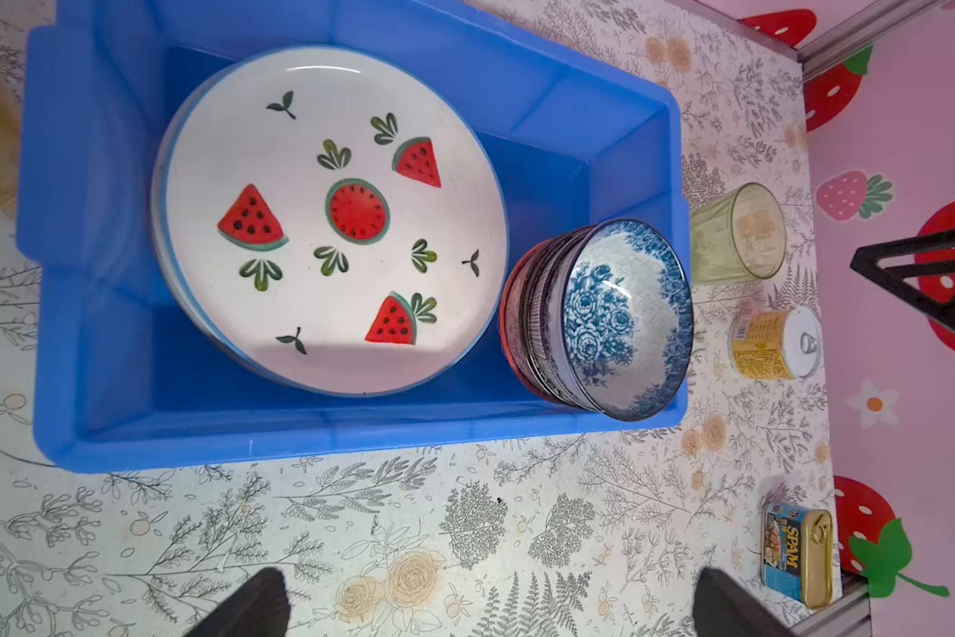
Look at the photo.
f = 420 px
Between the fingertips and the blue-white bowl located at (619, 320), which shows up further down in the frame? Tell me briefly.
In the frame, the fingertips appear further down.

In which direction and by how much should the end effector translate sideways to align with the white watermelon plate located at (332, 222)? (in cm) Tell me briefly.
10.1 centimeters left.

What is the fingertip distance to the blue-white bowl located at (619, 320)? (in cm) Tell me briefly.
Approximately 25.0 centimeters.

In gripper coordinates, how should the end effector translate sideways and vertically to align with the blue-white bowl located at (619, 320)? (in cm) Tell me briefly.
Move 9.7 centimeters right and 3.4 centimeters down.

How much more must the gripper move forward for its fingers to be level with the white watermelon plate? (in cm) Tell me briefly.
The white watermelon plate is 21.8 centimeters ahead.

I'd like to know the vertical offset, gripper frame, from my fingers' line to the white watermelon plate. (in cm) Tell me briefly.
Shift 3.4 centimeters up to line up.

